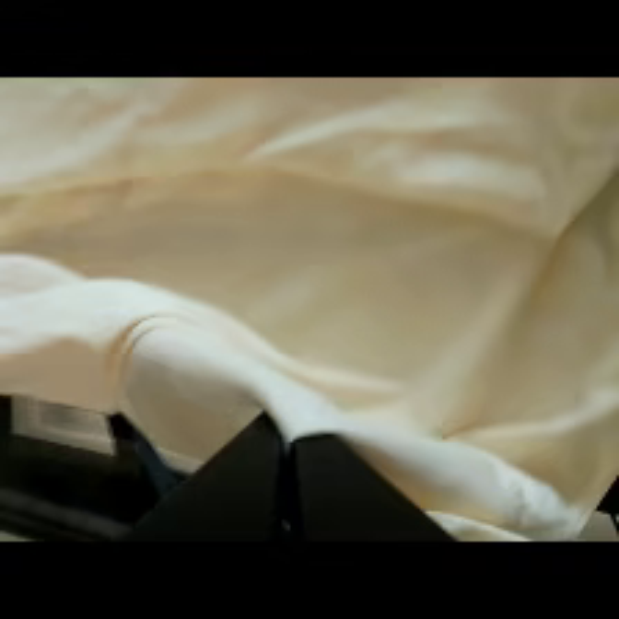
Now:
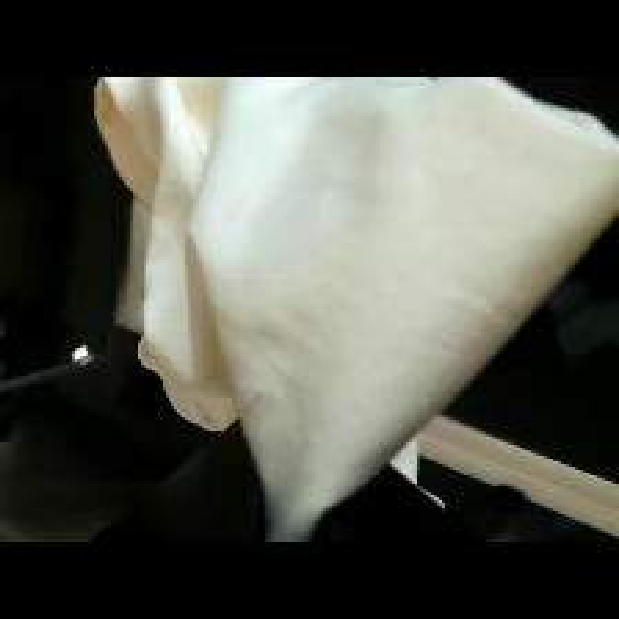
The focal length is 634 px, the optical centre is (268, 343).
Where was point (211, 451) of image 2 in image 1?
on the gripper
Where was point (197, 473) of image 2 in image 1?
on the gripper
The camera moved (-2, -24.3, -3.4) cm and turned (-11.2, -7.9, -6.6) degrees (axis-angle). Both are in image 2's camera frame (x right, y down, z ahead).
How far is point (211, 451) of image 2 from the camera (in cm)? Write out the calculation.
Same point in image 1: it moves with the camera, so can't triangulate
Depth ≈ 13.3 cm
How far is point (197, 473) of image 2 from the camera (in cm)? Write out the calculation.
Same point in image 1: it moves with the camera, so can't triangulate
Depth ≈ 12.0 cm
